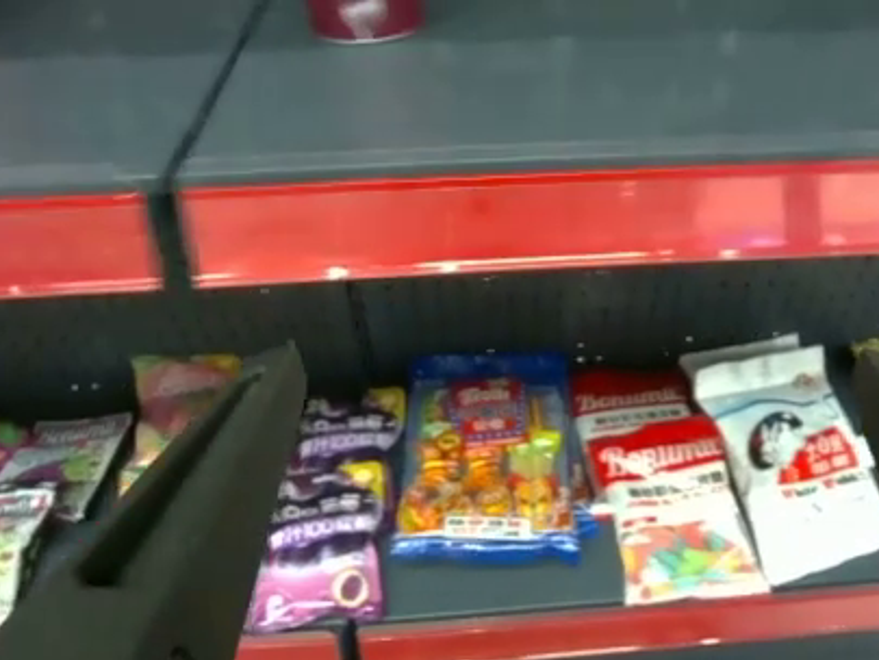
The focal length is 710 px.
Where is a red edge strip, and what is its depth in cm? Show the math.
Position in the image: (363, 229)
Edges: (701, 165), (705, 258)
Apparent size = √((705 - 701)² + (258 - 165)²) = 93 px
Actual size ≈ 3.9 cm
Distance = focal length × actual size / apparent size = 710 × 3.9 / 93 = 29.8 cm
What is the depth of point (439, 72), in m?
0.365
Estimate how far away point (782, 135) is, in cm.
30.7
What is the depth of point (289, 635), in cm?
59.0
